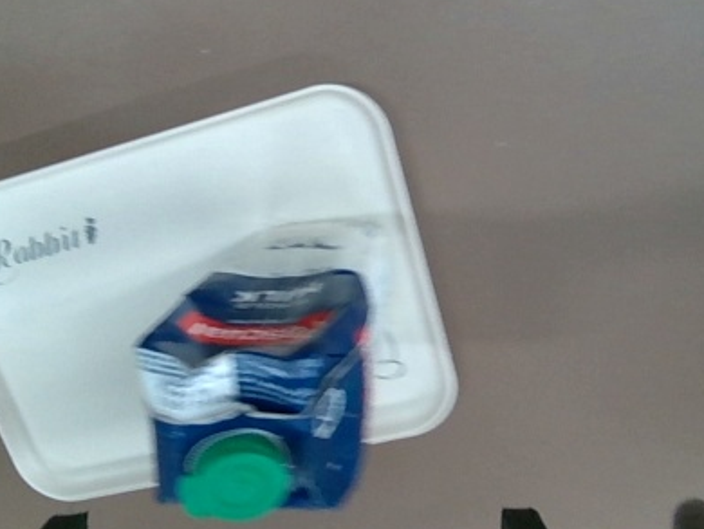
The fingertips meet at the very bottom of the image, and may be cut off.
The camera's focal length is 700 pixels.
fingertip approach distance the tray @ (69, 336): 0.28 m.
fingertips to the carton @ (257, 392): 0.09 m.
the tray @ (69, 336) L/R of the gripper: Left.
